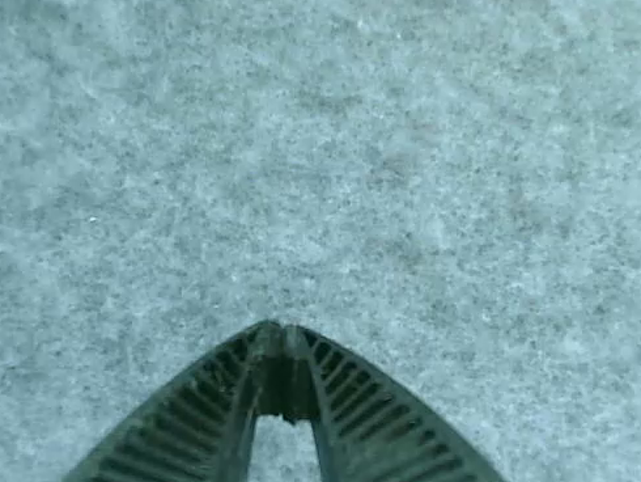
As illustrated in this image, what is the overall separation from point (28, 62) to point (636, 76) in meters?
0.16

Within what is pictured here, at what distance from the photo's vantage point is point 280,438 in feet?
0.44

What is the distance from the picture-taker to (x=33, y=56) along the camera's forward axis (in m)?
0.15

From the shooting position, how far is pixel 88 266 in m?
0.14

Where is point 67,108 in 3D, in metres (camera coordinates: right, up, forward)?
(-0.063, 0.033, 0.148)

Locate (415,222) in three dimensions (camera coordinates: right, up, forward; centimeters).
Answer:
(2.4, 0.5, 14.8)

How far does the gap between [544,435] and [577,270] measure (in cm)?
4.1

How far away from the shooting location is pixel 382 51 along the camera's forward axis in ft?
0.51

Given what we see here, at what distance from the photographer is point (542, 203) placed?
150 millimetres

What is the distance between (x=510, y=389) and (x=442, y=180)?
0.176ft

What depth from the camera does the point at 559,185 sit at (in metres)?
0.15

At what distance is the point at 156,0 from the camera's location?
154 mm

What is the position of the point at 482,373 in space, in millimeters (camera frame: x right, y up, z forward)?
(39, -32, 142)

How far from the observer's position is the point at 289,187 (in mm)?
148

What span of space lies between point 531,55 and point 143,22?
104mm

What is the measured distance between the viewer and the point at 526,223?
0.490 ft

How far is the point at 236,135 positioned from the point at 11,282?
63 millimetres

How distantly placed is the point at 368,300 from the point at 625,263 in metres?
0.07
